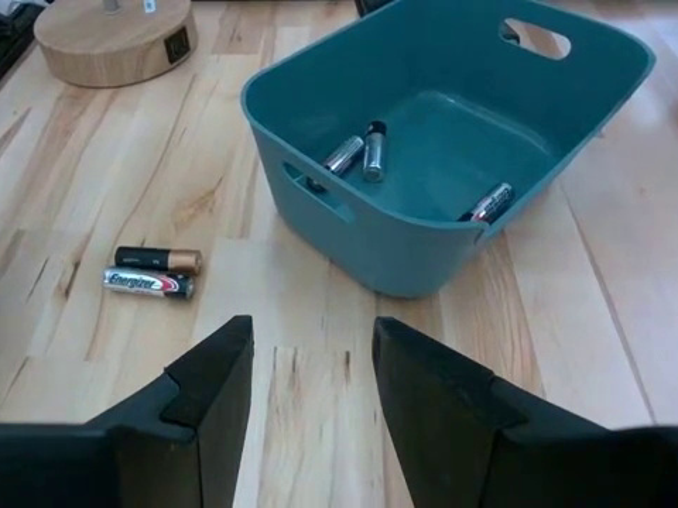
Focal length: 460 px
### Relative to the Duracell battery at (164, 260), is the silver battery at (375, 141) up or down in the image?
up

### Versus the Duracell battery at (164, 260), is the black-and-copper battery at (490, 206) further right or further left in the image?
right

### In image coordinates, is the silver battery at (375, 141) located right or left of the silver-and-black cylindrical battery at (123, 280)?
right

